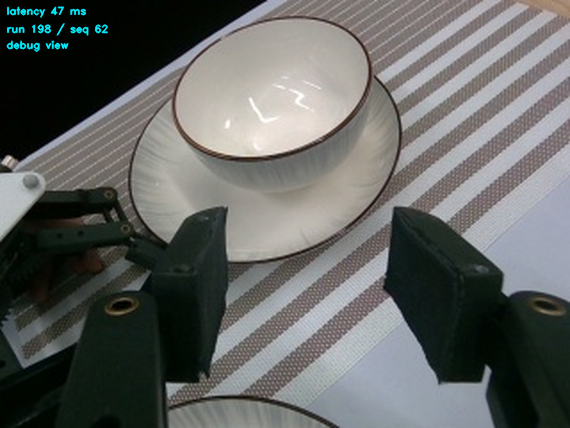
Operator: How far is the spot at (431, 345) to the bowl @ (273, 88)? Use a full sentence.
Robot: A string stretched from the spot at (431, 345) to the bowl @ (273, 88) would measure 22.0 centimeters.
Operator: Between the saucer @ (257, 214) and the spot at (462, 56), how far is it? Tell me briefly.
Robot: The spot at (462, 56) and the saucer @ (257, 214) are 20.3 centimeters apart.
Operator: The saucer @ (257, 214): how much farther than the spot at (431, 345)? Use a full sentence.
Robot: From the camera, the saucer @ (257, 214) is more distant than the spot at (431, 345) by 17.0 centimeters.
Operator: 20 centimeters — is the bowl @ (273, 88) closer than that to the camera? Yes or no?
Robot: no
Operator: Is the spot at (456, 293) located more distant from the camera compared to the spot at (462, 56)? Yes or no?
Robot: no
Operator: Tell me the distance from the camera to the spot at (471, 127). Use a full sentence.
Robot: The camera sees the spot at (471, 127) at a depth of 26.2 centimeters.
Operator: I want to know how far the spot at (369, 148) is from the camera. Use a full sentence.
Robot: The camera is separated from the spot at (369, 148) by 24.9 centimeters.
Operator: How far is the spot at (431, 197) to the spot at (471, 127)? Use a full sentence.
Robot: In the real scene, the spot at (431, 197) and the spot at (471, 127) are separated by 6.3 centimeters, point to point.
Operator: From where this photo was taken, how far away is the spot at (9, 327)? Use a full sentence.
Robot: The z-distance from the camera to the spot at (9, 327) is 25.2 centimeters.
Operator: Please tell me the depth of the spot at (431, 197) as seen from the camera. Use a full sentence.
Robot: From where the picture was taken, the spot at (431, 197) is about 24.0 centimeters away.
